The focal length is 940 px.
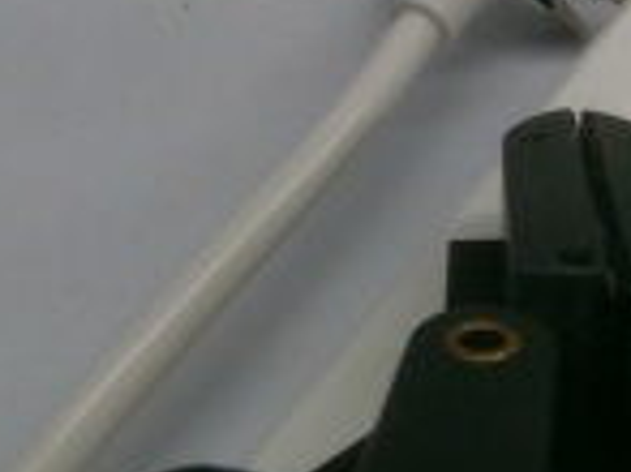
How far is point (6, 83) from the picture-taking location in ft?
0.50

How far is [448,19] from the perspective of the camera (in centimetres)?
13.2

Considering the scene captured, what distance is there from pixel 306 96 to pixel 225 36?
18 mm

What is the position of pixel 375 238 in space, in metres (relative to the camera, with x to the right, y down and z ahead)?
(0.009, 0.000, 0.141)

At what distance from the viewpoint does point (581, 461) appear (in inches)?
3.00

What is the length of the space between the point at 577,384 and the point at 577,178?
22 millimetres

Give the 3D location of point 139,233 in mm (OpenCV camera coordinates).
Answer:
(-24, -1, 140)

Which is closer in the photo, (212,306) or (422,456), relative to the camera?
(422,456)

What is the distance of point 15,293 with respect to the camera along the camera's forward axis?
0.447 ft

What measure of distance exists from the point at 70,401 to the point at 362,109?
0.05m

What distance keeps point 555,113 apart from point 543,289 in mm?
32

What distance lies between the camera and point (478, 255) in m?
0.09

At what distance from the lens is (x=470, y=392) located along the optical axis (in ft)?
0.21

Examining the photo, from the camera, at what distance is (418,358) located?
0.07 m

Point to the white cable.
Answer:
[216,272]

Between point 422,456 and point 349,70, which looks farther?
point 349,70

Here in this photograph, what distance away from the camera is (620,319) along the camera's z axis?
7.3 centimetres
